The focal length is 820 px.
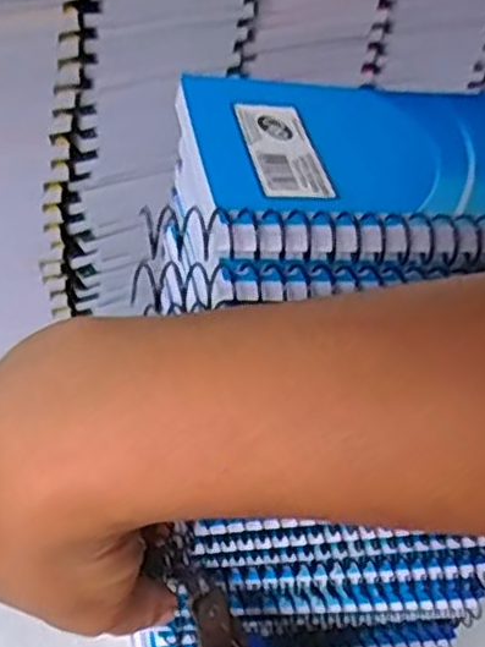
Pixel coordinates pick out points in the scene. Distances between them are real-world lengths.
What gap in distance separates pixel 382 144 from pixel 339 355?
104mm

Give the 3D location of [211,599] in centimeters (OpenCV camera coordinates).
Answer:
(-1.0, 9.2, 26.2)

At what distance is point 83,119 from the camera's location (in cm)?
40.8

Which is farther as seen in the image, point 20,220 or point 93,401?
point 20,220

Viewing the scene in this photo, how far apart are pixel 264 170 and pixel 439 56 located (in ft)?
1.147

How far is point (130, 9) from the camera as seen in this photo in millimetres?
384

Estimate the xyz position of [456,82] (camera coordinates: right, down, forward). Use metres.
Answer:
(0.132, -0.146, 0.552)

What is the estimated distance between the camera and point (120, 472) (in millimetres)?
158

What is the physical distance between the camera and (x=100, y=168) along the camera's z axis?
1.398 ft

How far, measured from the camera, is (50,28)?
0.359 metres

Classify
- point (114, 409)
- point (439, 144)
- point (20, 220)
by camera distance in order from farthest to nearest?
1. point (20, 220)
2. point (439, 144)
3. point (114, 409)

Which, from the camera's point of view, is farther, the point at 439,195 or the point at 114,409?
the point at 439,195

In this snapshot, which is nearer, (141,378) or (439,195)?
(141,378)

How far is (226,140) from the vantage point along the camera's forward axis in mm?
236

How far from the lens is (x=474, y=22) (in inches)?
20.97

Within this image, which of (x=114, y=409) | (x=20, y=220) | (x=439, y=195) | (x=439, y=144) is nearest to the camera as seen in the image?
(x=114, y=409)

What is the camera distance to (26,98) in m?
0.372

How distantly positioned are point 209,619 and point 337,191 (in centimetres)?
13.9

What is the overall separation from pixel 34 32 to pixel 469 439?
0.899ft

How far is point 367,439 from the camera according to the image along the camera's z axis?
0.159 metres

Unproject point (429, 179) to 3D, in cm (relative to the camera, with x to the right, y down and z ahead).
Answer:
(5.0, -3.7, 23.2)

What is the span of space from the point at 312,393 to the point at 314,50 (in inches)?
13.65

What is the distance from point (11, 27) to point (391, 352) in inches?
10.02
